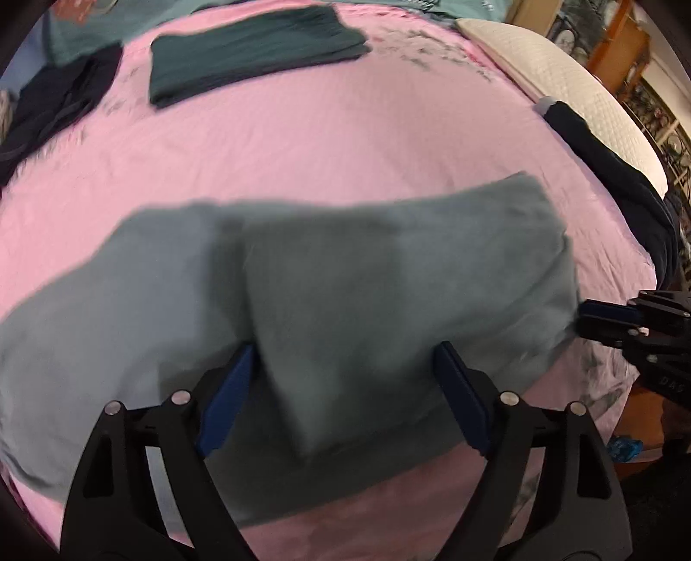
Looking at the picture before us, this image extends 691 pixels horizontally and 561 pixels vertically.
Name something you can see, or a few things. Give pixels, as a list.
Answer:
- cream textured pillow (561, 73)
- folded green garment (255, 52)
- dark garment (605, 172)

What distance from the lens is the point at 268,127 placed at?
181 mm

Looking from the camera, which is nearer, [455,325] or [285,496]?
[285,496]

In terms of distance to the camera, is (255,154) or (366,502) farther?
(255,154)

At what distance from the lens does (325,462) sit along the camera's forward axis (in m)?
0.096

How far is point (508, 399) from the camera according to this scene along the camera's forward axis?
0.067m

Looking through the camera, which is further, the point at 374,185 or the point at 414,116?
the point at 414,116

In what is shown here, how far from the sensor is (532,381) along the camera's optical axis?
0.400 feet

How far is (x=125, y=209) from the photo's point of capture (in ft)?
0.450

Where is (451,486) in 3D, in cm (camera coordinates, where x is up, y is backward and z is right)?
(-10.9, -9.6, 5.4)

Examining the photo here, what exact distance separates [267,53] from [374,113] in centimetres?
14.8

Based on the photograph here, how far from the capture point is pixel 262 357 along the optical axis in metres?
0.110

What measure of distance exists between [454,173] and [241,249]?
16.7cm

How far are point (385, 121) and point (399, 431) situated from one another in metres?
0.230

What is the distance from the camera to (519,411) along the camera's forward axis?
0.061m

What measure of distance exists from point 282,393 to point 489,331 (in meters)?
0.107

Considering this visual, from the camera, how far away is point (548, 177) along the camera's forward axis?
8.79 inches

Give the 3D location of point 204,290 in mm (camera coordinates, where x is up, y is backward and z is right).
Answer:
(-8, -119, -70)
